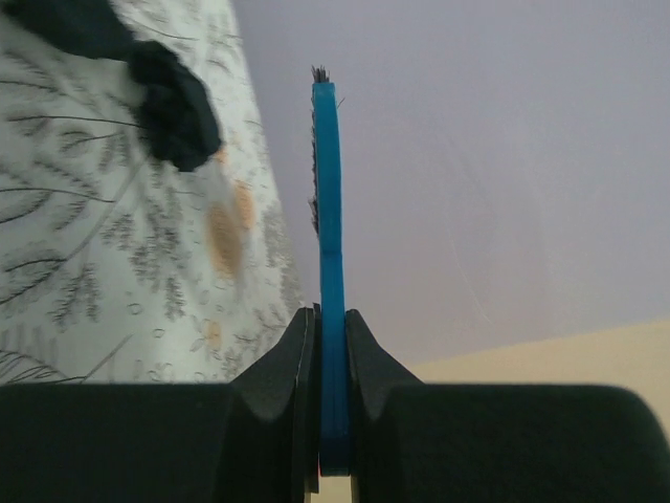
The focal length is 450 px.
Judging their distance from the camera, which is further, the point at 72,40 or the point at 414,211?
the point at 414,211

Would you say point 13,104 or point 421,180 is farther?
point 421,180

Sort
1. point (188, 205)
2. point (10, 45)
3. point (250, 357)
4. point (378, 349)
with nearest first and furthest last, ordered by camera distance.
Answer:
point (378, 349), point (10, 45), point (188, 205), point (250, 357)

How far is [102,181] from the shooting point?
0.152 m

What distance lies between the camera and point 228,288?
0.761ft

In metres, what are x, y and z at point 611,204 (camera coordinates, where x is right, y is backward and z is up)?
(0.234, -0.377, 0.039)

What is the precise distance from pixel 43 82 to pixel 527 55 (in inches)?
13.35

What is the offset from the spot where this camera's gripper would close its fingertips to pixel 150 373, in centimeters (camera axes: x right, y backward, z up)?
(-6.4, -1.0, -2.3)

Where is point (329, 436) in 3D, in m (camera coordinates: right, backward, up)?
(-0.001, -0.090, -0.037)

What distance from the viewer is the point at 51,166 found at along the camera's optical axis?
0.132 m

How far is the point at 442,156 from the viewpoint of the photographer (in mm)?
381

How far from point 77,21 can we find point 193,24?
0.118 metres

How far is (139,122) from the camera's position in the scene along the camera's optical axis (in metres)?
0.180

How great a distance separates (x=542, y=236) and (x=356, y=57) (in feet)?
0.721

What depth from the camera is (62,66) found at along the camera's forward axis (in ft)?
0.469

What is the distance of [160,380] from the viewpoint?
164mm

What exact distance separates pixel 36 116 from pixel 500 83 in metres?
0.332

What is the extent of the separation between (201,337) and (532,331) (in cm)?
32.7

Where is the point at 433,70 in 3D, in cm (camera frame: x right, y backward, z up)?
(8.0, -36.3, 14.6)

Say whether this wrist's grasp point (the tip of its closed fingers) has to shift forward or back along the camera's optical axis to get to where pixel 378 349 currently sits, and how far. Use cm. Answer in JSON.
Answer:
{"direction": "back", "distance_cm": 4.5}

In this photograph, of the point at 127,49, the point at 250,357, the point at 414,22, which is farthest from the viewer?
the point at 414,22

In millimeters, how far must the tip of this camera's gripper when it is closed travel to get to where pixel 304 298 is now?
217

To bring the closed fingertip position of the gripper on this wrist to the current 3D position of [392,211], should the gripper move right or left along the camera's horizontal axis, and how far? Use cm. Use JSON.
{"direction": "right", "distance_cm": 5.1}

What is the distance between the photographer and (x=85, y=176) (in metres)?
0.144

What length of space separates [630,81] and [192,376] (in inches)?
15.03

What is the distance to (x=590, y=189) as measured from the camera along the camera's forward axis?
14.76 inches

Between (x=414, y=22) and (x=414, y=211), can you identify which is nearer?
(x=414, y=22)
